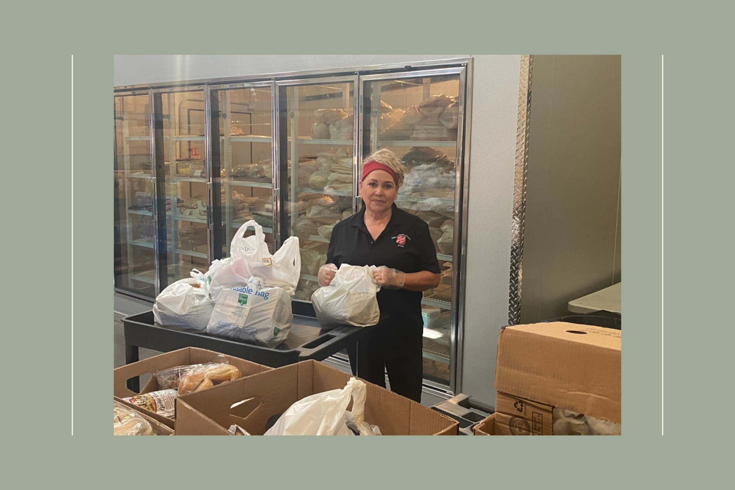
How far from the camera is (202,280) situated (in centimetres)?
208

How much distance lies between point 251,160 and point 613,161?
1.56 metres

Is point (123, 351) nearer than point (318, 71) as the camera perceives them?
Yes

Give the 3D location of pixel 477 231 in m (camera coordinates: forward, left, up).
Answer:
(2.35, -0.46, 0.05)

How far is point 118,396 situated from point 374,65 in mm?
1649

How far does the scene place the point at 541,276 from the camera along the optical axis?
2.21 m

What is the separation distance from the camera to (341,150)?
110 inches

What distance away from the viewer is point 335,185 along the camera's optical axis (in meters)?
2.85

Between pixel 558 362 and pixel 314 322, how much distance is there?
37.2 inches

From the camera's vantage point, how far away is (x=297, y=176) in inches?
119

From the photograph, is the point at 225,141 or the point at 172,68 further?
the point at 225,141

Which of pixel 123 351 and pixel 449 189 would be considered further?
pixel 449 189

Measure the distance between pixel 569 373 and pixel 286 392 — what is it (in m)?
0.83

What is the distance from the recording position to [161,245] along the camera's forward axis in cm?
236

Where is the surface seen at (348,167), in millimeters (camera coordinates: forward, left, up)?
(2805, 96, 383)

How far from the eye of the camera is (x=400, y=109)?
2605mm

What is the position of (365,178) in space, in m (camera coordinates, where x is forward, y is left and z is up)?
(2.27, 0.01, 0.27)

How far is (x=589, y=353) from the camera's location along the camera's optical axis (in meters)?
1.49

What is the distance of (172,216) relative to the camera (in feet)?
7.94

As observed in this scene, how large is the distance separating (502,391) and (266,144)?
1.73 metres

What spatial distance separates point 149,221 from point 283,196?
2.56 ft
